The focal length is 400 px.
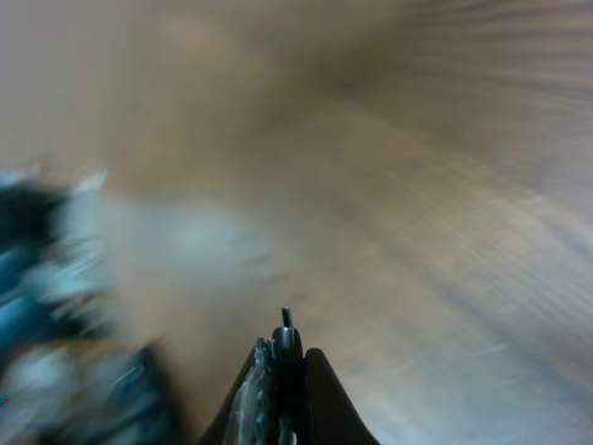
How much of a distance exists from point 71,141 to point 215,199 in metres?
0.41

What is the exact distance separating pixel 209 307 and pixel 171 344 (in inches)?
3.54

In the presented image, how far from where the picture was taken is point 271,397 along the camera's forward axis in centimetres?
6.9

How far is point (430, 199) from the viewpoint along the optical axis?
0.28 meters

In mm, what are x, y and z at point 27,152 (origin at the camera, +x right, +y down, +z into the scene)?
(-458, -119, 683)

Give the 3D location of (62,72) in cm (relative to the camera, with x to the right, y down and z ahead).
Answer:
(-38.3, -24.6, 65.5)

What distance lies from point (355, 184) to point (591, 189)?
161 millimetres

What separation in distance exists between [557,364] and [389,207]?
144 mm

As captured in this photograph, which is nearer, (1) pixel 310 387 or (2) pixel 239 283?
(1) pixel 310 387

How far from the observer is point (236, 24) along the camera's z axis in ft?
1.65

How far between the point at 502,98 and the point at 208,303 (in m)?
0.35

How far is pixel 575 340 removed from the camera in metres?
0.21

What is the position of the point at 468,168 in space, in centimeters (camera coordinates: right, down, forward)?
(11.4, -3.6, 26.4)

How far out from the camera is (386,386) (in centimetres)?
28.1

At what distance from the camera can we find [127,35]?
68.0cm

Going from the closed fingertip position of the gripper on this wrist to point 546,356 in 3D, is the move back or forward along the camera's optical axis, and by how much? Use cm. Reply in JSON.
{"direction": "forward", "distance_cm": 12.2}

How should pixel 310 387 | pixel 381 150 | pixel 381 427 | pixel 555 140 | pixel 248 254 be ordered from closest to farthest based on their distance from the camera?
pixel 310 387, pixel 555 140, pixel 381 427, pixel 381 150, pixel 248 254

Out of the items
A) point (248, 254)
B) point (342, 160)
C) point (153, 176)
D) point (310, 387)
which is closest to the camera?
point (310, 387)

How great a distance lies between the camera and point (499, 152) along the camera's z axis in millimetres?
252

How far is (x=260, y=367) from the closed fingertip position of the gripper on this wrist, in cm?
1.9

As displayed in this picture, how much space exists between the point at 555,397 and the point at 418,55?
0.24 meters

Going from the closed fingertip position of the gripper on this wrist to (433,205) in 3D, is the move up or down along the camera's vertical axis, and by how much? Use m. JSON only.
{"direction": "up", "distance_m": 0.046}

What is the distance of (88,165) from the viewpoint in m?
0.75

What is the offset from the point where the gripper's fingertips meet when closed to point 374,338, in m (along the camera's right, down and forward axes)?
(0.057, 0.050, 0.199)

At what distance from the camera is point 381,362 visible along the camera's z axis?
0.29 metres

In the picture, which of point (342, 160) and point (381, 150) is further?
point (342, 160)

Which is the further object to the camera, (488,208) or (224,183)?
(224,183)
